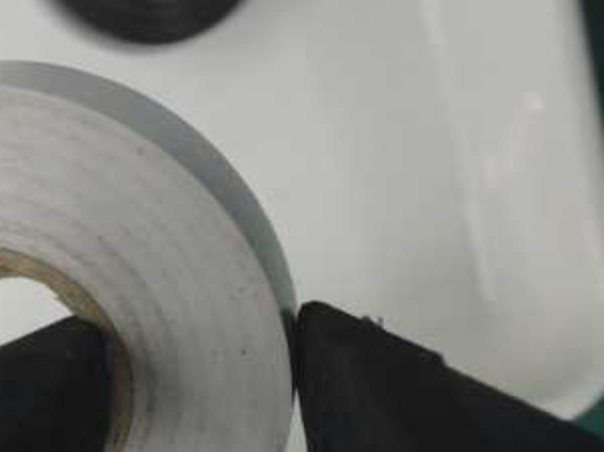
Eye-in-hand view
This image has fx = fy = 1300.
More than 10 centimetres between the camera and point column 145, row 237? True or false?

True

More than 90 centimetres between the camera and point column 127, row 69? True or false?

False

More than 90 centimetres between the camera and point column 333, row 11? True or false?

False

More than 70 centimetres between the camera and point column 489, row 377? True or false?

False

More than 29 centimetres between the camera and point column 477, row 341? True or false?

True

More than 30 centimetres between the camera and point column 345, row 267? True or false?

True

